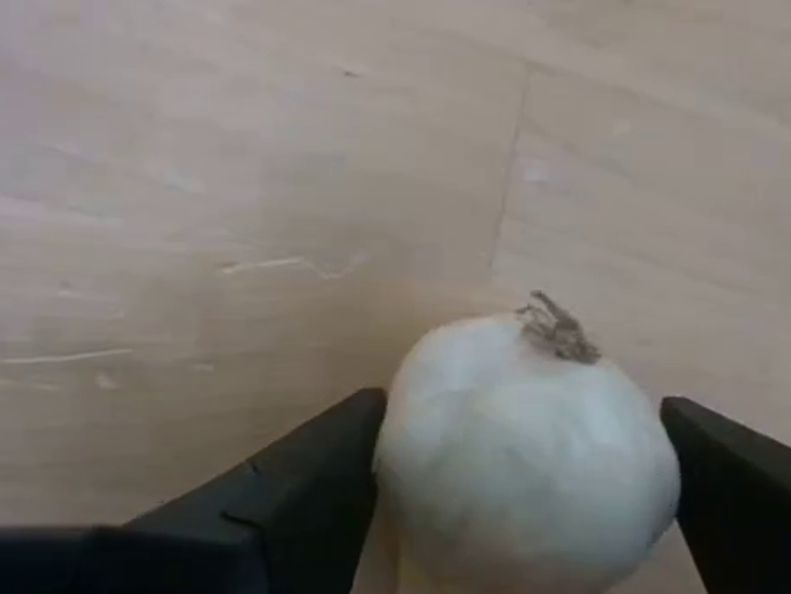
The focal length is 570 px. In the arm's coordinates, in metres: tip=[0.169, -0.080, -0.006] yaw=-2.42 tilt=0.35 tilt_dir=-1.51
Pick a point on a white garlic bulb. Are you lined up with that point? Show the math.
White garlic bulb: at (528, 458)
Going straight down, the gripper lands at: (532, 413)
Error right in the image ~ -0.009 m
Error up in the image ~ 0.002 m
Image right, in the arm's axes = (cos(yaw), sin(yaw)) = (cos(-2.42), sin(-2.42)) = (-0.751, -0.661)
Image up, in the arm's axes = (-sin(yaw), cos(yaw)) = (0.661, -0.751)
Move = error right * image right + error up * image up = -0.009 * (-0.751, -0.661) + 0.002 * (0.661, -0.751) = (0.008, 0.004) m
Goal = tip + move = (0.169, -0.080) + (0.008, 0.004) = (0.177, -0.076) m
Distance to move = sqrt(0.008**2 + 0.004**2) = 0.009 m
Lined up (within 0.02 m)? 0.009 < 0.02, so yes
